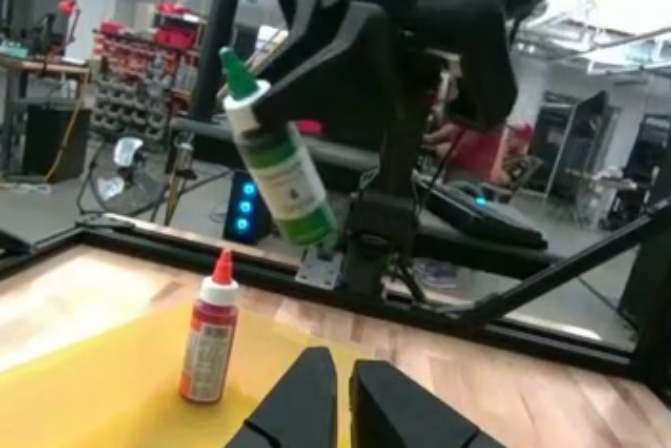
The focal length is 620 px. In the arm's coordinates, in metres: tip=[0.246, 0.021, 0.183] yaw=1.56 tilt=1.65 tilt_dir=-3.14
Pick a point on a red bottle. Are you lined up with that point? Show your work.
Red bottle: at (208, 349)
Spot straight below the gripper: below the image
Offset right in the image: about -0.045 m
Offset up in the image: about 0.341 m
Image right, in the arm's axes = (cos(yaw), sin(yaw)) = (cos(1.56), sin(1.56)) = (0.011, 1.000)
Image up, in the arm's axes = (-sin(yaw), cos(yaw)) = (-1.000, 0.011)
Move = offset right * image right + offset up * image up = -0.045 * (0.011, 1.000) + 0.341 * (-1.000, 0.011) = (-0.341, -0.041) m
Target = tip + move = (0.246, 0.021) + (-0.341, -0.041) = (-0.095, -0.020) m
Distance to move = sqrt((-0.341)^2 + (-0.041)^2) = 0.343 m
Lined up (within 0.02 m)? 0.343 >= 0.02, so no
